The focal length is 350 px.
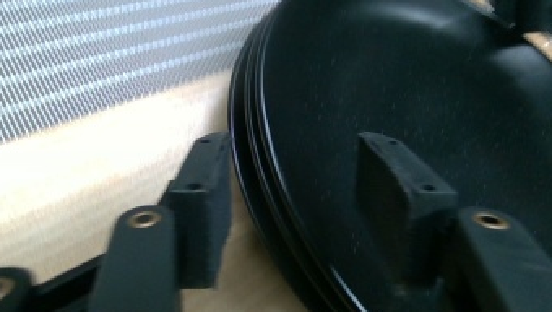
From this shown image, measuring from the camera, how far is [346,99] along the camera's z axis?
185mm

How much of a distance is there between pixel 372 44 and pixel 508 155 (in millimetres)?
102

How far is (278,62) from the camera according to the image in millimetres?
161

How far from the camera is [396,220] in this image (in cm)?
8.0

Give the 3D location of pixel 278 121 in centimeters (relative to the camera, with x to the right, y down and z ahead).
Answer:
(0.1, -1.5, 15.1)

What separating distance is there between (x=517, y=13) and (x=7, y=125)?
0.26m

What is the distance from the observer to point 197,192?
7.4 centimetres

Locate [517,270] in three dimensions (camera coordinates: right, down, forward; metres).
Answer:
(0.038, 0.018, 0.057)

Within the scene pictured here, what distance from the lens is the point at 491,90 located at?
222mm

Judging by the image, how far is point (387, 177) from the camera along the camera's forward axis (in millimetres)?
85

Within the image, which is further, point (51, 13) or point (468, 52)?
point (468, 52)

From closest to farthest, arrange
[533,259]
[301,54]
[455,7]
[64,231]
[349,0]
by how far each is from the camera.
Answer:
[533,259] → [64,231] → [301,54] → [349,0] → [455,7]

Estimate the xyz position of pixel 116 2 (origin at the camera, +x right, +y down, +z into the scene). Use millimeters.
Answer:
(-80, -77, 169)

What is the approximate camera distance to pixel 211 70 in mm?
174

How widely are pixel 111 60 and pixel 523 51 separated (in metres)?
0.24

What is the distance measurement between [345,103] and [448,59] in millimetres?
87

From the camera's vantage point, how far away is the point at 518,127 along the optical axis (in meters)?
0.22

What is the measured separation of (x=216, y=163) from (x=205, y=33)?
0.390 ft

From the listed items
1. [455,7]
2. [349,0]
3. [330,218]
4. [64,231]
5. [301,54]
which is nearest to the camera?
[64,231]

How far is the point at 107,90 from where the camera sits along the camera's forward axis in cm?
14.8

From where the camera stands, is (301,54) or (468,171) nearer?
(301,54)

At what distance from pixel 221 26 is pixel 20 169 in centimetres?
11.9
